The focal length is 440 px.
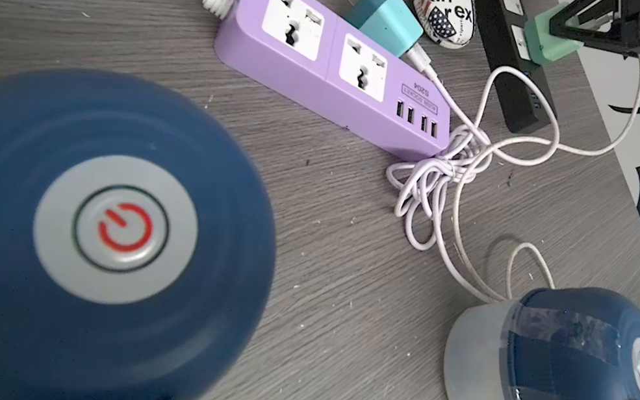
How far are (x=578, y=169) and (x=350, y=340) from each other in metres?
0.377

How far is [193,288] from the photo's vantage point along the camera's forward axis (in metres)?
0.105

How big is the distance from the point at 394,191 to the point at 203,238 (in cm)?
21.0

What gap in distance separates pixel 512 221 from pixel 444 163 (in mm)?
116

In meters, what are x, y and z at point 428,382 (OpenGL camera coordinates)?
(0.071, -0.109, -0.276)

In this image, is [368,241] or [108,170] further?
[368,241]

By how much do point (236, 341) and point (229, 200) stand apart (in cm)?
3.3

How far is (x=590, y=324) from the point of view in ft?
0.700

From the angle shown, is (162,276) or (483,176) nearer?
(162,276)

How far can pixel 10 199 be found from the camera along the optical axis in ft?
0.296

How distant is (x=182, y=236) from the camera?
0.106m

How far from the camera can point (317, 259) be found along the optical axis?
0.841 feet

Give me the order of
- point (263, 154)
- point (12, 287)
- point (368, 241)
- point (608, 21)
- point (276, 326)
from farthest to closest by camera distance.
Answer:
point (608, 21) → point (368, 241) → point (263, 154) → point (276, 326) → point (12, 287)

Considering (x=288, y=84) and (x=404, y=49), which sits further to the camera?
(x=404, y=49)

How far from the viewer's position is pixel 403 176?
308mm

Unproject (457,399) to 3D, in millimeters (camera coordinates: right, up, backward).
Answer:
(90, -119, -272)

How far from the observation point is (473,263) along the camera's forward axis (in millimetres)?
330

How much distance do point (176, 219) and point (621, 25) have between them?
14.28 inches

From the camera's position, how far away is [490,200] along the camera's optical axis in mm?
362

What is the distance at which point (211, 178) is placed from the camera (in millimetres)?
114

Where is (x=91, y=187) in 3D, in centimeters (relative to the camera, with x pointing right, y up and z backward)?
(-4.5, 0.3, -9.7)

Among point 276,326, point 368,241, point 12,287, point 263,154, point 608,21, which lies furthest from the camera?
point 608,21

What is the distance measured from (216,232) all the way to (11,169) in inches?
1.57
